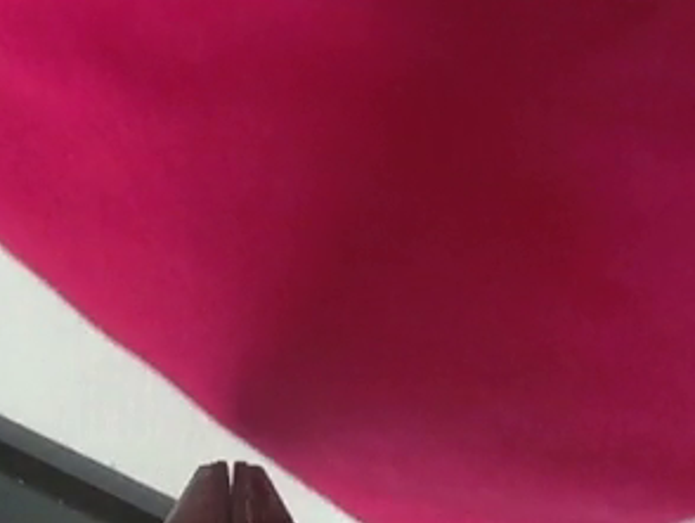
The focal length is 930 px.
Let me know the depth of pixel (216, 242). -> Approximately 135 mm
need distance pixel (388, 5) to pixel (235, 67) -> Approximately 22 mm
Estimate how far pixel (693, 320) lies from pixel (216, 242) in the physical scene. -> Approximately 65 mm
